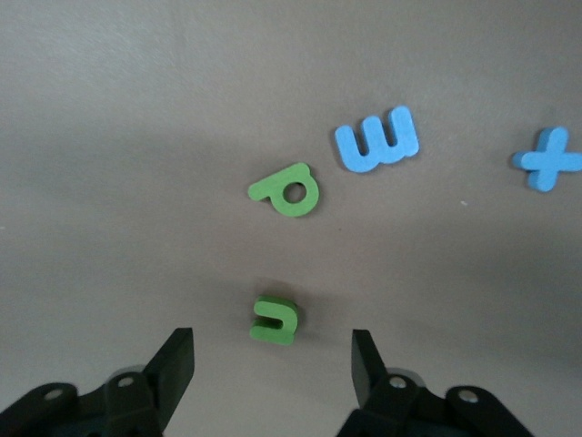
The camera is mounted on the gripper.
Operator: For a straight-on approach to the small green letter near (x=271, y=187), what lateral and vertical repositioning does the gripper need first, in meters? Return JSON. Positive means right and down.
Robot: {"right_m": -0.001, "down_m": -0.078}
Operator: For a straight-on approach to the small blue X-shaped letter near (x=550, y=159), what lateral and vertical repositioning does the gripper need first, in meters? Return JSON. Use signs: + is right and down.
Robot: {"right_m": 0.132, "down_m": -0.091}
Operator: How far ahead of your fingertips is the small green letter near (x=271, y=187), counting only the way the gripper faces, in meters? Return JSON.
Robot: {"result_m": 0.014}
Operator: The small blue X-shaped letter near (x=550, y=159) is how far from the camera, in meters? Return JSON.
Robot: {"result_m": 0.165}
